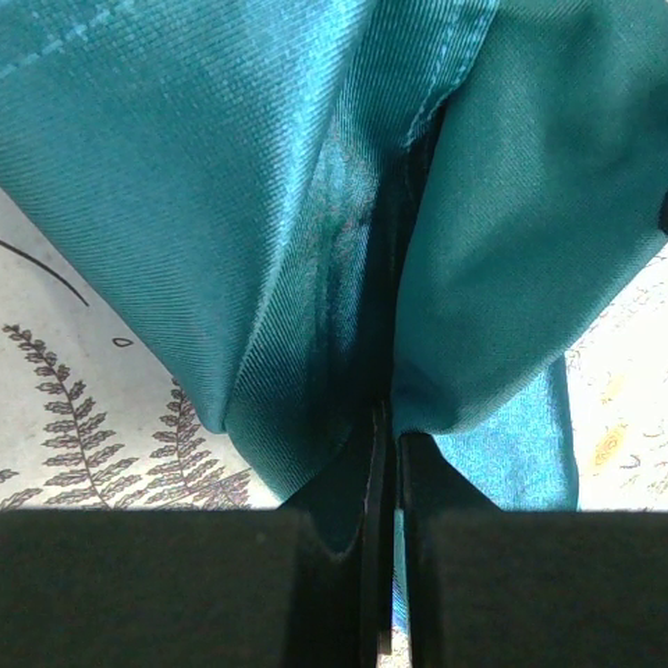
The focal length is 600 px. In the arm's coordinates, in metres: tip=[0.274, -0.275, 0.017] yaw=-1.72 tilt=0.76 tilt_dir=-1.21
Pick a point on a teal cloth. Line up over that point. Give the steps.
Teal cloth: at (341, 256)
Spot straight below the gripper: (378, 403)
Gap right in the image ≈ -0.013 m
Gap up in the image ≈ 0.047 m
Image right, in the arm's axes = (cos(yaw), sin(yaw)) = (cos(-1.72), sin(-1.72)) = (-0.149, -0.989)
Image up, in the arm's axes = (-sin(yaw), cos(yaw)) = (0.989, -0.149)
Move = gap right × image right + gap up × image up = -0.013 × (-0.149, -0.989) + 0.047 × (0.989, -0.149) = (0.048, 0.006) m
Target = tip + move = (0.274, -0.275) + (0.048, 0.006) = (0.322, -0.269) m
Distance to move = √(0.048² + 0.006²) = 0.048 m
Lined up already (within 0.02 m)? 0.048 ≥ 0.02, so no
